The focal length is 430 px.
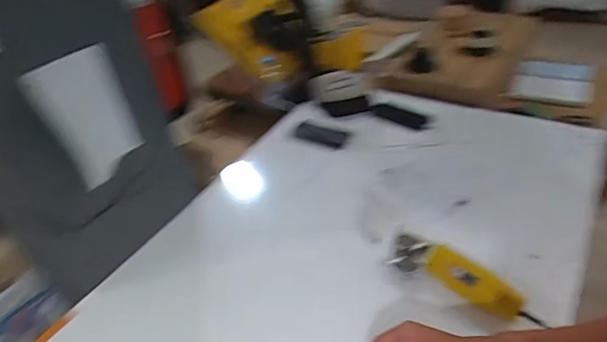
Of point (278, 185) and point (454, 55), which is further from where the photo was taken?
point (454, 55)

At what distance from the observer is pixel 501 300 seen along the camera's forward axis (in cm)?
67.9

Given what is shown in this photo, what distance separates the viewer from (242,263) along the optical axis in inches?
35.58

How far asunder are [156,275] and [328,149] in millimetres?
514

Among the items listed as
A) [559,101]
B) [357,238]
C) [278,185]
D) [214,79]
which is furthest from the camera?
[214,79]

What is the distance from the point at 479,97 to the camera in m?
1.345

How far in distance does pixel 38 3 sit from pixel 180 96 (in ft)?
2.491

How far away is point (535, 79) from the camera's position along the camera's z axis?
1.352m

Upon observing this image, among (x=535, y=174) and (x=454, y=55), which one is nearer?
(x=535, y=174)

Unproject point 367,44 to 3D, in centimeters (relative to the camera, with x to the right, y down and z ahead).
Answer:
(25.1, -49.6, 172.6)

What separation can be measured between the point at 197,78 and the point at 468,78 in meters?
0.965

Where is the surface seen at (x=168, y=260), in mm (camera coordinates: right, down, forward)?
(-275, 182, 876)

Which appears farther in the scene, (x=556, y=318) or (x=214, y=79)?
(x=214, y=79)

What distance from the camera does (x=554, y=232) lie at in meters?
0.928

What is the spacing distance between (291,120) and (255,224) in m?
0.379

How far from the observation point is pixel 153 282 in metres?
0.858

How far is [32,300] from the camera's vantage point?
1406 millimetres

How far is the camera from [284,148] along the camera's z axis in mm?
1132

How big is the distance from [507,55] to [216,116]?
39.50 inches

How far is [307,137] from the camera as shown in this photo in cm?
117.5

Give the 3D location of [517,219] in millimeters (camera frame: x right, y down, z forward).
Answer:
(462, 104, 921)

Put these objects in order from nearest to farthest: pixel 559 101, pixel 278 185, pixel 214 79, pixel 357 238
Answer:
pixel 357 238, pixel 278 185, pixel 559 101, pixel 214 79

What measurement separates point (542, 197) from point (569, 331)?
0.497m
